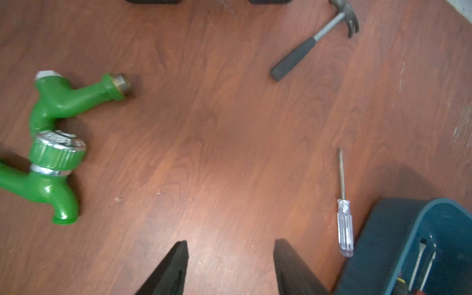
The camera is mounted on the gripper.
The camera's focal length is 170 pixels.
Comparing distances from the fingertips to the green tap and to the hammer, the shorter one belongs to the green tap.
